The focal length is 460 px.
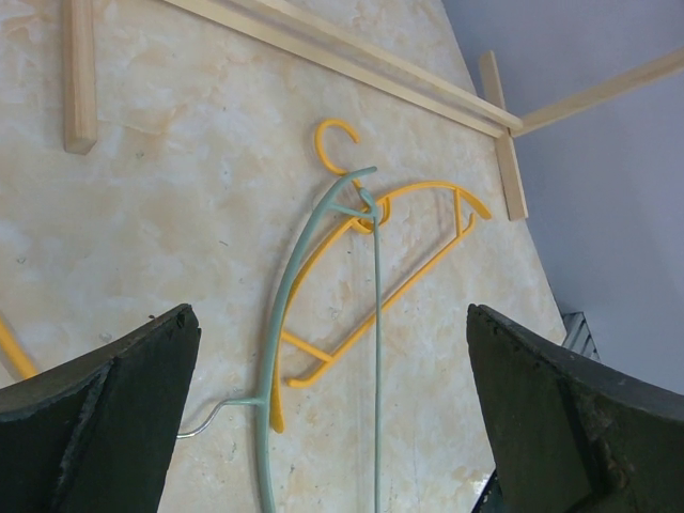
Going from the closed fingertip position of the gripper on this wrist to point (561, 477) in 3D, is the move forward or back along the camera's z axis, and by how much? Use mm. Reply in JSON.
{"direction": "back", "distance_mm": 61}

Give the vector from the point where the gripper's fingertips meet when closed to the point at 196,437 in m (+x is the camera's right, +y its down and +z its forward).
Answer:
(-0.091, 0.098, 0.147)

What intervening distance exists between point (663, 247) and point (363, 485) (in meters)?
0.606

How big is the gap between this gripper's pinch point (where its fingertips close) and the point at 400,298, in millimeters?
331

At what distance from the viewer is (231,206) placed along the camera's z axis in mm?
351

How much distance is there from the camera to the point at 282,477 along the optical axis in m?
0.335

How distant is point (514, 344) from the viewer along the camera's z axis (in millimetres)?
111

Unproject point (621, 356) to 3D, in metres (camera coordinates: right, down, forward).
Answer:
(0.486, 0.174, 0.808)

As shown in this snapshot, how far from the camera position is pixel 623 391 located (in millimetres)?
79

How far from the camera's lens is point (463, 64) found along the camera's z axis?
2.276 feet

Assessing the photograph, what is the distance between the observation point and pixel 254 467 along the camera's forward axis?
321 millimetres

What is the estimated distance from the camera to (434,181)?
1.783ft

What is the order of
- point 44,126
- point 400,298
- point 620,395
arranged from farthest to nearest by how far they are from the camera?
1. point 400,298
2. point 44,126
3. point 620,395

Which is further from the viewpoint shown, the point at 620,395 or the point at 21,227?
the point at 21,227

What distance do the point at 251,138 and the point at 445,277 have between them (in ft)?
0.921

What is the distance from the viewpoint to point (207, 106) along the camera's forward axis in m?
0.354

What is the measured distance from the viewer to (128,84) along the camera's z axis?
0.312 m

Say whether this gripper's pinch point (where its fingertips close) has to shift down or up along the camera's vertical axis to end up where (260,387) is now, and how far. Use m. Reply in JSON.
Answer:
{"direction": "down", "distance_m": 0.074}

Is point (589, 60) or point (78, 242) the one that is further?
point (589, 60)

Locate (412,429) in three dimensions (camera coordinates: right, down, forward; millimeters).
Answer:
(67, 166, 445)

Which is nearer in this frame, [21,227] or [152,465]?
[152,465]

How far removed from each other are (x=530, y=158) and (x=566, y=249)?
16.8cm

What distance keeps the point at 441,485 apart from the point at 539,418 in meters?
0.415

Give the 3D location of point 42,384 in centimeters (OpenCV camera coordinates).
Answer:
(-5.5, 2.4, 8.3)

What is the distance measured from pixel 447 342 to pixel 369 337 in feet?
0.418

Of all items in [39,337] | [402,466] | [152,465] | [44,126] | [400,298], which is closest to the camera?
[152,465]

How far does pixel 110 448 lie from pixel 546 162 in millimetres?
793
